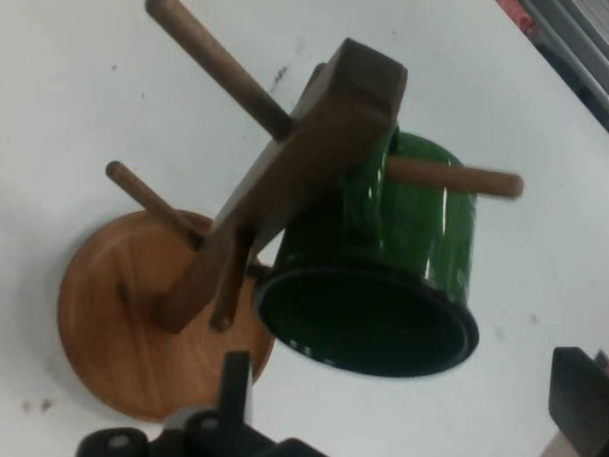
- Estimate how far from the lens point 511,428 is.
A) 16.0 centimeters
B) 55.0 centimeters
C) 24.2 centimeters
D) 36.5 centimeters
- B)
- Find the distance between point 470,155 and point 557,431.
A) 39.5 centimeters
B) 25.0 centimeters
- B)
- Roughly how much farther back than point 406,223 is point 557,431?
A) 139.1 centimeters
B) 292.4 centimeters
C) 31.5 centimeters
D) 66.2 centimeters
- C)
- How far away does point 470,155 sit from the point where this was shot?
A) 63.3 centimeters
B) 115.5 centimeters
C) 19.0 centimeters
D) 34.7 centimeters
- A)
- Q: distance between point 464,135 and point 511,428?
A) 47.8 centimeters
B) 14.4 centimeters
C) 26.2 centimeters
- C)
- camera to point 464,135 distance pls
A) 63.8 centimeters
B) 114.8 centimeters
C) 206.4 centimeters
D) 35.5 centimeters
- A)
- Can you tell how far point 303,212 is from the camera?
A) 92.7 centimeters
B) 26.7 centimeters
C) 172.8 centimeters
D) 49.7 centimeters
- B)
